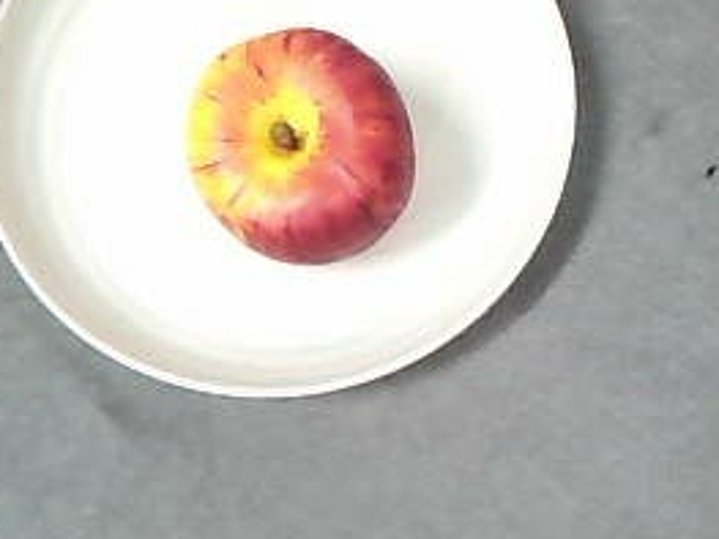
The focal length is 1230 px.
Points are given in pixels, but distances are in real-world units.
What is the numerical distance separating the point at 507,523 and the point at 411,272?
0.09m

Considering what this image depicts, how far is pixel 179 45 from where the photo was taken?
452 millimetres

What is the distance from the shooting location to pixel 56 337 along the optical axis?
426mm

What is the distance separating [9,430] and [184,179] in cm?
10.4

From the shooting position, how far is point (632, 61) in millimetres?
440

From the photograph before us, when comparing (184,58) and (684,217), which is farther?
(184,58)

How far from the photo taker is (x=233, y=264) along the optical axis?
421 millimetres

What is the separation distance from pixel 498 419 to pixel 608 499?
44 millimetres

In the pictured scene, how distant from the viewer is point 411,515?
39.9 cm

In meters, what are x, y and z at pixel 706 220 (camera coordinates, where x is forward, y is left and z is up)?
(0.420, -0.118, 0.017)

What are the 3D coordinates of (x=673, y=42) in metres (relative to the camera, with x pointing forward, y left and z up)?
(0.440, -0.110, 0.079)

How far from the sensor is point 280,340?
0.41m

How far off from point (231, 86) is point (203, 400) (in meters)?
0.10

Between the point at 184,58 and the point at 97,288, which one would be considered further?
the point at 184,58

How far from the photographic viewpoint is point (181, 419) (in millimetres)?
414

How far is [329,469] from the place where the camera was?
1.330 ft

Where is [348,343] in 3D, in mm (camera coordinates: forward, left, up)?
(407, 4, -24)

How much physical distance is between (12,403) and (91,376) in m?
0.03

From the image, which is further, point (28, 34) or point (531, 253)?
point (28, 34)

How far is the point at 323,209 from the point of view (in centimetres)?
37.6

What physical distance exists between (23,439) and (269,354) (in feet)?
0.29
